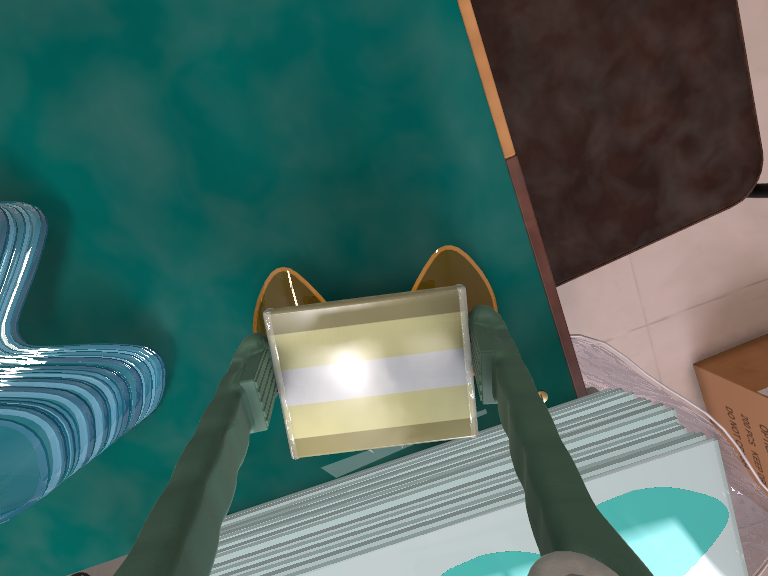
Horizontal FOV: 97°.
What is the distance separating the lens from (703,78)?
46.0 centimetres

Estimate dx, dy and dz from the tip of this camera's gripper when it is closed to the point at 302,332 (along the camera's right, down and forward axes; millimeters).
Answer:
(-33, -10, -10)

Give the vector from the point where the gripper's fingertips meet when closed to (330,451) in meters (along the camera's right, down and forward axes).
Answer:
(-0.021, 0.053, 0.002)

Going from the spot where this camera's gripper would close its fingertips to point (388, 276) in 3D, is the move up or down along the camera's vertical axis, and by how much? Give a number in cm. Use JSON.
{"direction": "up", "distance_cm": 3.8}

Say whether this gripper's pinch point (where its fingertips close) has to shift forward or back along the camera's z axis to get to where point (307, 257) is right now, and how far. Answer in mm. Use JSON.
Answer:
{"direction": "forward", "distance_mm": 29}

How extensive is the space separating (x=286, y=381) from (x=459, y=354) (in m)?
0.086

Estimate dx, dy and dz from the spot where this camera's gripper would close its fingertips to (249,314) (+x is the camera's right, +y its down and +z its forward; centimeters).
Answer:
(-7.6, -1.5, 3.5)

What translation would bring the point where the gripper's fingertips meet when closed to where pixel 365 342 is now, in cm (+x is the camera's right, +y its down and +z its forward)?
(-0.3, -0.5, -0.9)

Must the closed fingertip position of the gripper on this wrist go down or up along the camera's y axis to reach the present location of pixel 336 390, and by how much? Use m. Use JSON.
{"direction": "down", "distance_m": 0.020}

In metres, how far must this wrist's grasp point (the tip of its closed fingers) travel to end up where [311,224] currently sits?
0.081

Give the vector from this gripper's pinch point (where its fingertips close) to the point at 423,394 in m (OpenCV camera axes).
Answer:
(0.026, 0.022, -0.004)

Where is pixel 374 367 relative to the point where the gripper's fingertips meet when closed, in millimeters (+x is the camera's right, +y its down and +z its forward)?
(2, 8, -7)

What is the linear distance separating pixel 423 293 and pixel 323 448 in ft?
0.313

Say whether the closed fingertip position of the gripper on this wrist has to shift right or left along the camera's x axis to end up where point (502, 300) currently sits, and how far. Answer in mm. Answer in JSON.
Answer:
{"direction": "right", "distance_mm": 79}

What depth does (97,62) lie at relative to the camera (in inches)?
7.21

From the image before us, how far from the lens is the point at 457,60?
184mm

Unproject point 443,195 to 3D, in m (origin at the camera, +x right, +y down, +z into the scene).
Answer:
(0.034, -0.053, 0.197)

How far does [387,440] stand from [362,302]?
74mm

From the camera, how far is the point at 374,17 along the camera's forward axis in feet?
0.590

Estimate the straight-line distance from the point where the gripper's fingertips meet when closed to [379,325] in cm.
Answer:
1.7
